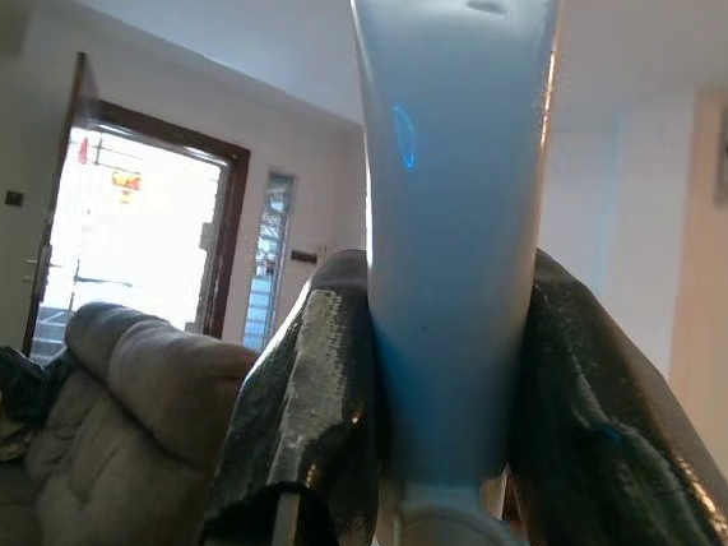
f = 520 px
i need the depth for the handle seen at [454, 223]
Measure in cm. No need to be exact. 6
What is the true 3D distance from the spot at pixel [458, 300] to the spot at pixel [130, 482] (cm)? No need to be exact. 99
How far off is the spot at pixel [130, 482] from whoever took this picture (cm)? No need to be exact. 89
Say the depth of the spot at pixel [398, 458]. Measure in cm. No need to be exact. 7
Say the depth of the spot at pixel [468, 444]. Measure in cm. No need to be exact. 7
